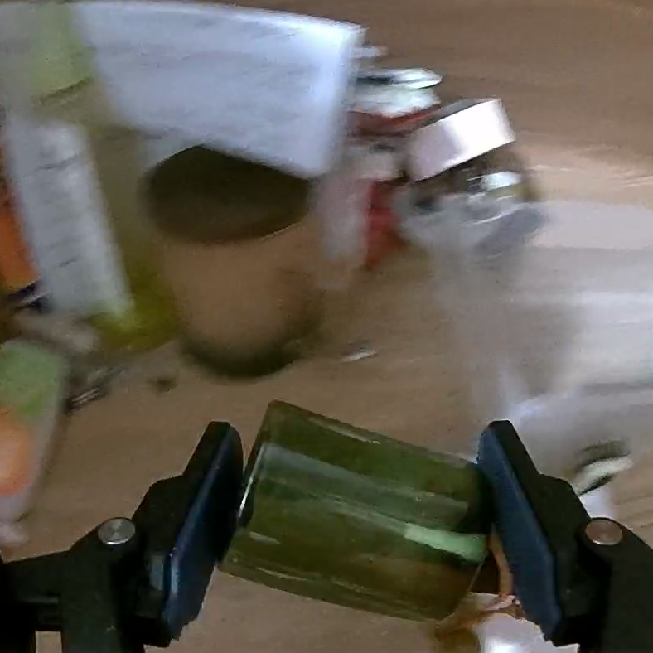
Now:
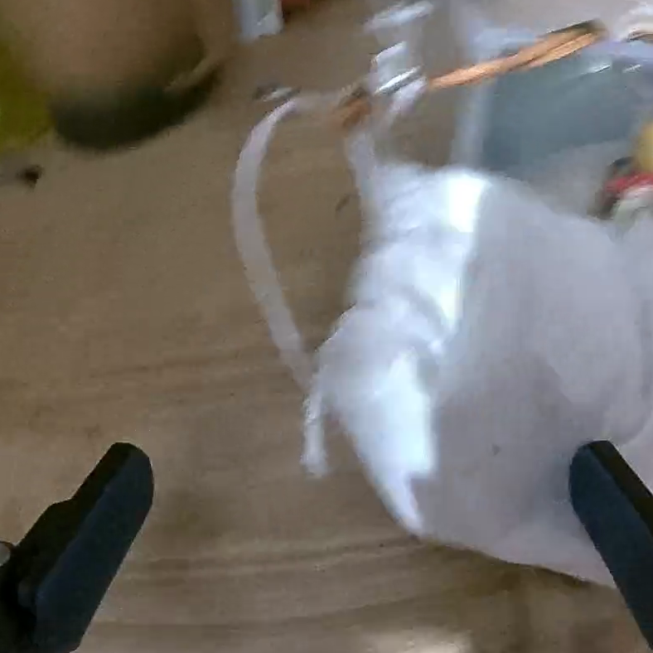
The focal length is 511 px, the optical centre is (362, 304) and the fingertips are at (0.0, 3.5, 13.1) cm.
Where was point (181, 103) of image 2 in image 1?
[292, 355]
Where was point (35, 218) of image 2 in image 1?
[166, 423]
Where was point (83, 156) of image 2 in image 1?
[207, 378]
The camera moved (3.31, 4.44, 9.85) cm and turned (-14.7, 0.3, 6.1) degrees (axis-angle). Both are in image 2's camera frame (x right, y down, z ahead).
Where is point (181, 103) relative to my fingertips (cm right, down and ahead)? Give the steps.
In image 1: (292, 355)
Lens distortion: too large to triangulate
Depth by eye ≈ 19.8 cm
Right of the camera ≈ -7.8 cm
Down from the camera ≈ -8.7 cm
From the fingertips = (right, down, depth) - fingertips = (-7.8, -8.7, 19.8) - (0.0, 3.5, 13.1) = (-7.8, -12.2, 6.7) cm
Between the fingers? no
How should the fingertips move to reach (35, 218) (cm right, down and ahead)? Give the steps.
In image 1: (166, 423)
Lens distortion: too large to triangulate
Depth by eye ≈ 18.1 cm
Right of the camera ≈ -13.8 cm
Down from the camera ≈ -3.6 cm
From the fingertips = (right, down, depth) - fingertips = (-13.8, -3.6, 18.1) - (0.0, 3.5, 13.1) = (-13.8, -7.1, 5.0) cm
Between the fingers? no
